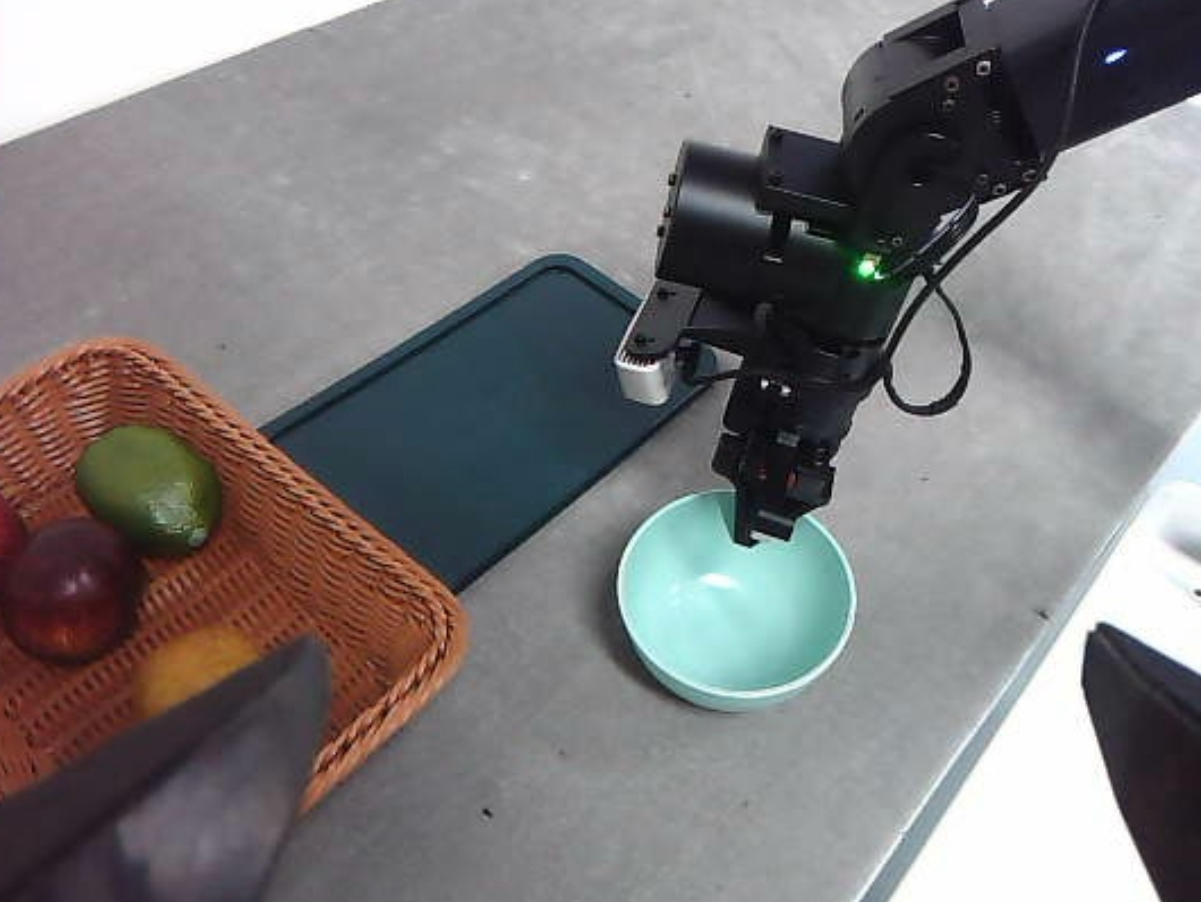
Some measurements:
How far does the golden fruit extend at its longest? In metres, please. Format: JSON
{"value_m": 0.074}
Estimate how far from the lens the golden fruit is. In metres, please. Format: JSON
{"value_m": 0.507}
What is the true 3D distance from the plate @ x=492, y=413 to the wicker basket @ x=356, y=572? In metres, please. Format: JSON
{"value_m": 0.163}
